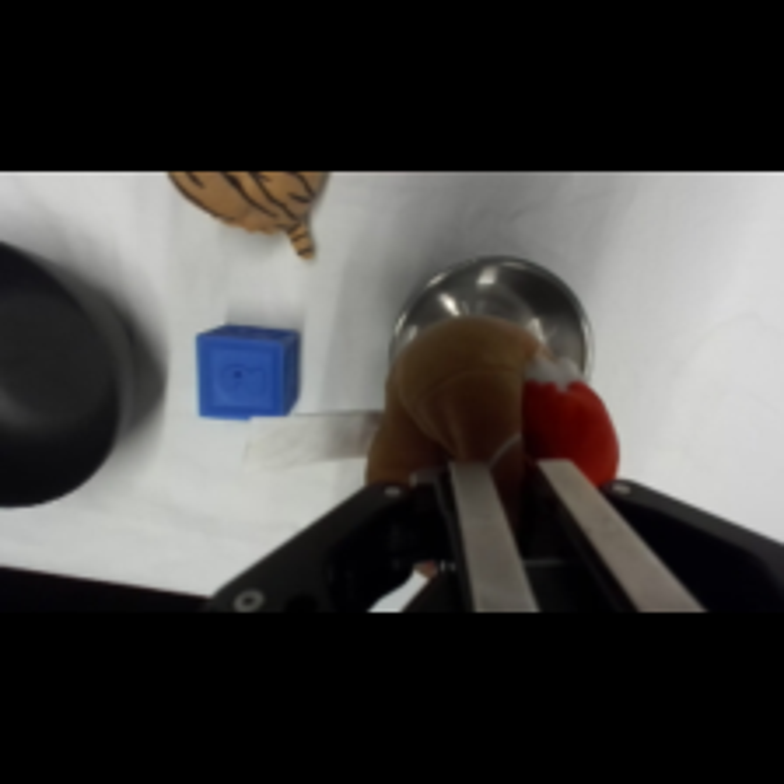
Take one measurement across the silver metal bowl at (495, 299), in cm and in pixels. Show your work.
True span ~ 12.4 cm
Edges: (403, 308), (584, 319)
Span in pixels = sqrt((584 - 403)**2 + (319 - 308)**2) = 181 px
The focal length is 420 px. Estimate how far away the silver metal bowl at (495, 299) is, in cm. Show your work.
Depth = focal length * true span / span in pixels = 420 * 12.4 / 181 = 28.8 cm
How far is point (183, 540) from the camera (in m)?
0.356
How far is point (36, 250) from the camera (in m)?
0.291
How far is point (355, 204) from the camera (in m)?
0.288
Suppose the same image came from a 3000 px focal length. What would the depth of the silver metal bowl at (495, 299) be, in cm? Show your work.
Depth = focal length * true span / span in pixels = 3000 * 12.4 / 181 = 205.5 cm
